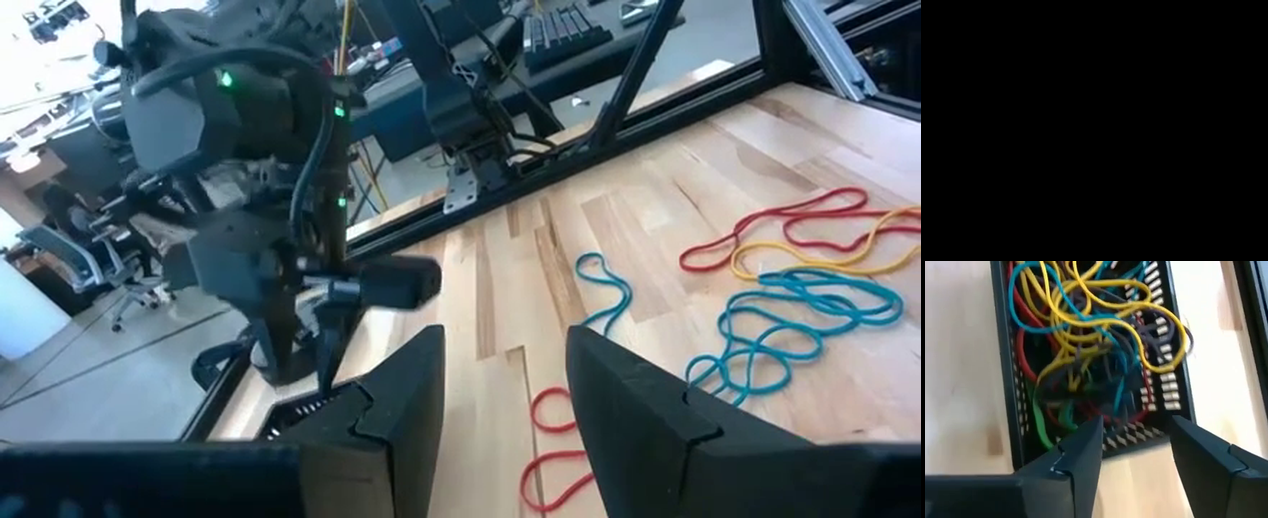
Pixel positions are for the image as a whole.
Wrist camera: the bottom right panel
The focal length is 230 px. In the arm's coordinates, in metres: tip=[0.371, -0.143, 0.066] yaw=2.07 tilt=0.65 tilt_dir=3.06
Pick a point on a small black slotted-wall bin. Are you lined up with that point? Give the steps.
Small black slotted-wall bin: at (1021, 414)
Spot straight below the gripper: (1108, 427)
Gap right in the picture ≈ -0.052 m
Gap up in the picture ≈ 0.007 m
Picture right, in the arm's axes = (cos(yaw), sin(yaw)) = (cos(2.07), sin(2.07)) = (-0.479, 0.878)
Picture up, in the arm's axes = (-sin(yaw), cos(yaw)) = (-0.878, -0.479)
Move = gap right · picture right + gap up · picture up = -0.052 · (-0.479, 0.878) + 0.007 · (-0.878, -0.479) = (0.019, -0.049) m
New position = tip + move = (0.371, -0.143) + (0.019, -0.049) = (0.390, -0.192) m
Distance to move = √(0.019² + (-0.049)²) = 0.053 m
Lined up (within 0.02 m)? 0.053 ≥ 0.02, so no
